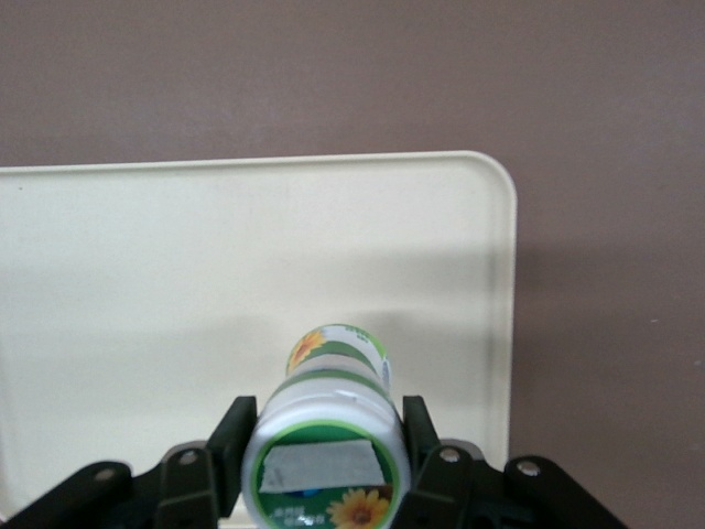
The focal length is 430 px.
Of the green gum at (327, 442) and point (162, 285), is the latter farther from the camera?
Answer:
Yes
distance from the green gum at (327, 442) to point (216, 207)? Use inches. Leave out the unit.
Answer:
8.0
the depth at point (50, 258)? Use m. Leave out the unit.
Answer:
0.293
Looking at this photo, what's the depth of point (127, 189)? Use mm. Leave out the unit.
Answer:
285
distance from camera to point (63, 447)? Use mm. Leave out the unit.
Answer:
318
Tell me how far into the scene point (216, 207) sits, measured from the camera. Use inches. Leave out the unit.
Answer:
11.3
